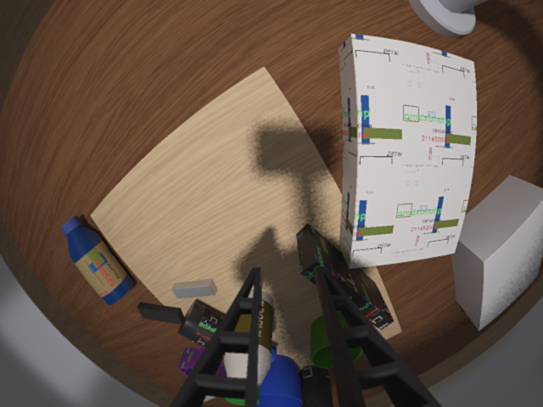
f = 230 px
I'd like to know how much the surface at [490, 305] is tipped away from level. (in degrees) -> ~0°
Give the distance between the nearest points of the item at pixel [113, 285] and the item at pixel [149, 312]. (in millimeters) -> ~36mm
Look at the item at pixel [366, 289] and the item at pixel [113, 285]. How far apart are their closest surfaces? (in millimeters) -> ~223mm
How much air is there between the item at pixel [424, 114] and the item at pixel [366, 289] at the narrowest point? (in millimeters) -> ~4mm
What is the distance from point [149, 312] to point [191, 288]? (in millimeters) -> ~104mm
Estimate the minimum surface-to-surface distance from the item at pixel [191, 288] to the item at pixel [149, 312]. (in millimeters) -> ~32mm
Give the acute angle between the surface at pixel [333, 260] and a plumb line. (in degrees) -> ~0°
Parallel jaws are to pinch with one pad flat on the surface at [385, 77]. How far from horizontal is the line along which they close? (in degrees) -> ~90°
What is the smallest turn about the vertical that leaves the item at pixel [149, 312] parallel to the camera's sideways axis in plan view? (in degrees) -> ~3°
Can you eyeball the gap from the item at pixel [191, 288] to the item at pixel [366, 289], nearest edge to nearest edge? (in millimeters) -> ~116mm
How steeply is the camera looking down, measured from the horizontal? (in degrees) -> ~70°
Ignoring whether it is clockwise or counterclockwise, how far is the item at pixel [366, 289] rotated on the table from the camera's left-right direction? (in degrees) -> ~42°
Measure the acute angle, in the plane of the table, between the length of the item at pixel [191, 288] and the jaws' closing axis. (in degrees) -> ~15°
